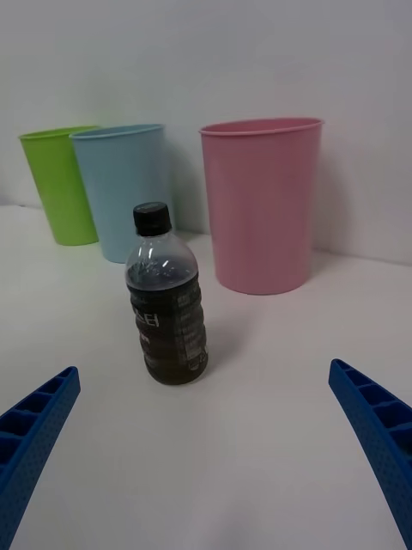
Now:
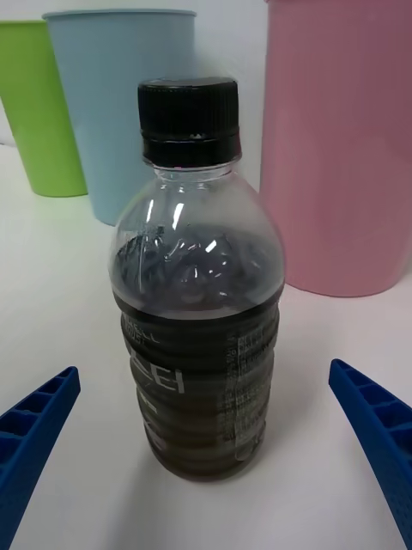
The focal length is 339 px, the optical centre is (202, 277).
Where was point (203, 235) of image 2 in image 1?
[159, 259]
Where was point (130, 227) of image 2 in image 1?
[132, 260]
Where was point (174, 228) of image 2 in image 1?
[149, 257]
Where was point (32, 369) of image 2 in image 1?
[78, 347]
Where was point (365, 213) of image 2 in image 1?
[267, 243]
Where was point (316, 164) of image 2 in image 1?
[235, 217]
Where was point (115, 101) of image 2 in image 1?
[116, 183]
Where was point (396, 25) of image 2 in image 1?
[258, 152]
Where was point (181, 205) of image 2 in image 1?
[151, 249]
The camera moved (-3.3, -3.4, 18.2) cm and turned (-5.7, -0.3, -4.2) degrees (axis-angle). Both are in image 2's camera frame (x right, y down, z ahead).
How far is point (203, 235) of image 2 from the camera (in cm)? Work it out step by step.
In image 1: (159, 259)
Lens distortion: small
Corrected for the turn = (159, 259) rotated by (5.7, 0.3, 4.2) degrees = (163, 222)
Parallax in x = 163 - 203 = -40 px
Pixels from centre = 163 - 202 = -39 px
Depth = (focal length × move right - pixels from centre × move ahead) / parallax = (339 × (-3.3) - (-39) × 18.2) / (-40) = (-1118.7 - (-709.8)) / (-40) = -408.9 / (-40) = 10.2 cm
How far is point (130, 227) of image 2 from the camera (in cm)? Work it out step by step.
In image 1: (132, 260)
Lens distortion: small
Corrected for the turn = (132, 260) rotated by (5.7, 0.3, 4.2) degrees = (136, 221)
Parallax in x = 136 - 130 = 6 px, too small to triangulate
Depth by eye ≈ 11.4 cm
